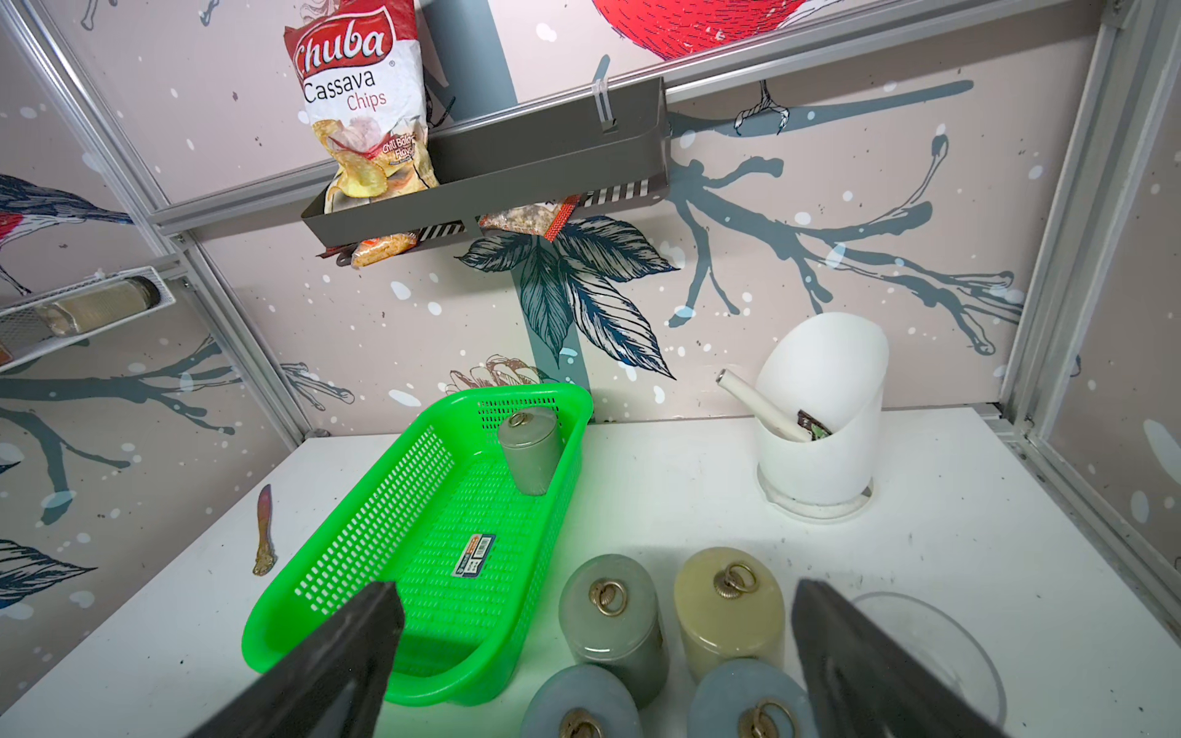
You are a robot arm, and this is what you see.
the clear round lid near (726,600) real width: 7.7 cm
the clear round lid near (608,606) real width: 7.7 cm
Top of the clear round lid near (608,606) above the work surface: 10.1 cm
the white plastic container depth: 44.4 cm
